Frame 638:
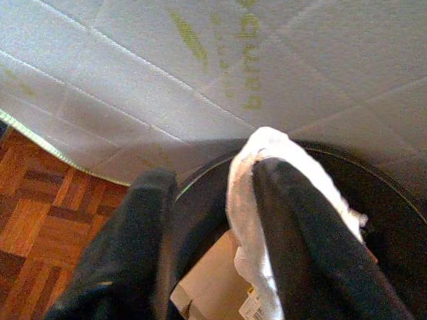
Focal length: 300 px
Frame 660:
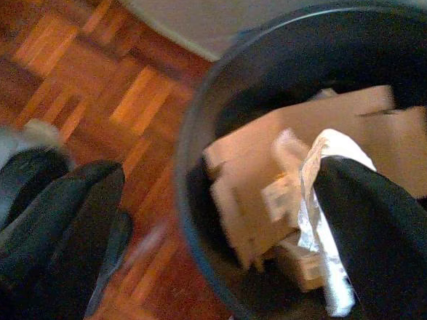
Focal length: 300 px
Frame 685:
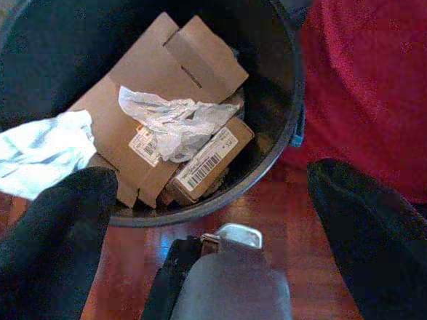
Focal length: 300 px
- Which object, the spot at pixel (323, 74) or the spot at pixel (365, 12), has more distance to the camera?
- the spot at pixel (323, 74)
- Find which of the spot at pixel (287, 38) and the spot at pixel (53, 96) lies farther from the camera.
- the spot at pixel (53, 96)
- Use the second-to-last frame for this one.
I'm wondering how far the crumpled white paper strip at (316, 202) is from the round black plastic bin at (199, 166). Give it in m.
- approx. 0.167m
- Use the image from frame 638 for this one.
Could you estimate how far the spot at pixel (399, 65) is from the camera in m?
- approx. 0.212m
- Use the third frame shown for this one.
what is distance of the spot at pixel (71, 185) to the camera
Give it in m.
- approx. 0.079m
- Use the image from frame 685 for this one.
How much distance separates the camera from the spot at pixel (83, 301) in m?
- approx. 0.079m
